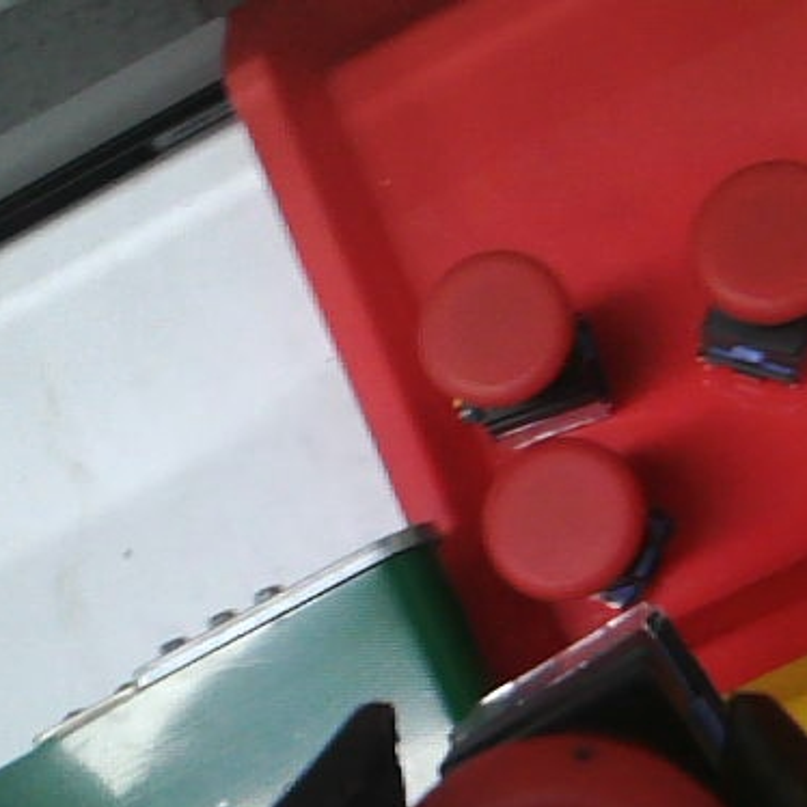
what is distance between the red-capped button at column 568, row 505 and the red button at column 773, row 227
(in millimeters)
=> around 80 mm
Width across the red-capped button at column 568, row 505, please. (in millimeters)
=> around 37 mm
